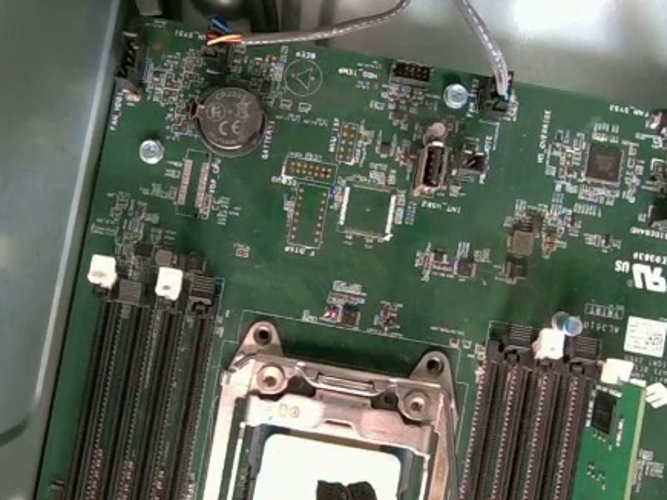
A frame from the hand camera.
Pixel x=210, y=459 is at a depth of 19.0cm.
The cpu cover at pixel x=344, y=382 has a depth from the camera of 18.8cm.
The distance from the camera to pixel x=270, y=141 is 19.7cm.
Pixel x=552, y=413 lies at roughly 19.1cm from the camera.
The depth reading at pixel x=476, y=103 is 20.0cm.
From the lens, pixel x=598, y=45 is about 21.7cm away.
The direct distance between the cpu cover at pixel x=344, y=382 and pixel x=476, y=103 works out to 9.9cm.
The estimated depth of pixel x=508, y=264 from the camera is 19.6cm.
